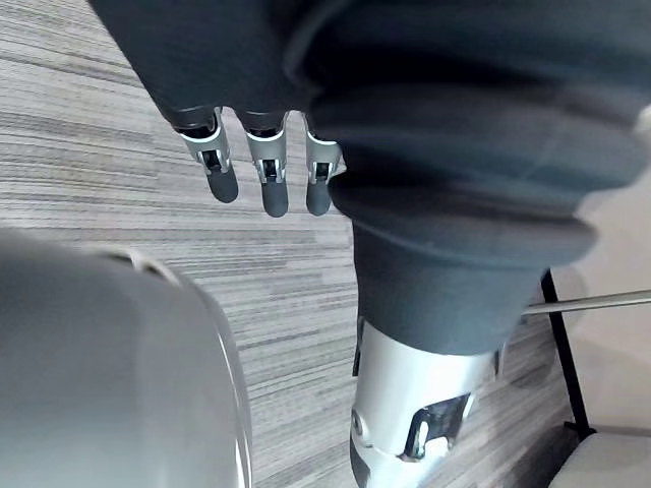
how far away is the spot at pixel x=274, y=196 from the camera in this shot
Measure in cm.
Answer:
Around 17.9 centimeters.
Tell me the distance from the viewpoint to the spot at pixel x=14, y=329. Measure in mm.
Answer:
I'd say 144 millimeters.
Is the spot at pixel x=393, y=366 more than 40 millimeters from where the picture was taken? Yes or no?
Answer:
yes
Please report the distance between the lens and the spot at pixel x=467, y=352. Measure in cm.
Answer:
6.6 centimeters, roughly.
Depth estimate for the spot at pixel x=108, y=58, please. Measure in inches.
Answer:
Close to 21.0 inches.
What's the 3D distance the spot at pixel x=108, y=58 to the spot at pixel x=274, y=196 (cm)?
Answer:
Just about 59.1 centimeters.
